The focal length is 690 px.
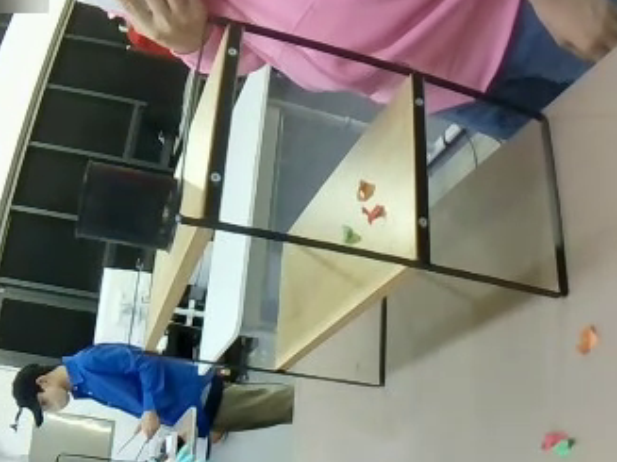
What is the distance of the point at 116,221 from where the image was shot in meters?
0.688

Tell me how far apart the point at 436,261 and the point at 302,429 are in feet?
1.601

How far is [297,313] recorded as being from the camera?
0.764 meters

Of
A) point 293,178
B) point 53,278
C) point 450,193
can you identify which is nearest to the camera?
point 450,193

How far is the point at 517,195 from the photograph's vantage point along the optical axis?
2.329 ft

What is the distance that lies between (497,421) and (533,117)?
12.96 inches

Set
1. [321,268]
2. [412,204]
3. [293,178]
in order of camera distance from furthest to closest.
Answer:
[293,178] → [321,268] → [412,204]

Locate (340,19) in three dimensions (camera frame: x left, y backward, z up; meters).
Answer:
(-0.034, -0.726, 0.230)

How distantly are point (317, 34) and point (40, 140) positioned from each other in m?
5.074

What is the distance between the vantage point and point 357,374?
1002 mm

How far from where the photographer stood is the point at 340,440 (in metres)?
1.016

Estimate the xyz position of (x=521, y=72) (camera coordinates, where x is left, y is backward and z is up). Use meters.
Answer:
(-0.253, -0.791, 0.196)

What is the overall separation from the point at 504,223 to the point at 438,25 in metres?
0.227

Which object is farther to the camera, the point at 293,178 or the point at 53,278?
the point at 53,278

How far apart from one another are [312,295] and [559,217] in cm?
26.8

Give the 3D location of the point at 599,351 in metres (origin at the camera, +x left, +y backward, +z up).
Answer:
(-0.247, -0.542, -0.096)

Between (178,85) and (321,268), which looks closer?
(321,268)

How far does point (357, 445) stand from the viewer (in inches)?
37.49

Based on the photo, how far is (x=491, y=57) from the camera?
2.517 ft

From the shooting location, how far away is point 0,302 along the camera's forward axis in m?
4.991

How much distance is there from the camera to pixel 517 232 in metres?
0.698

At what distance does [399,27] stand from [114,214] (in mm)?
360
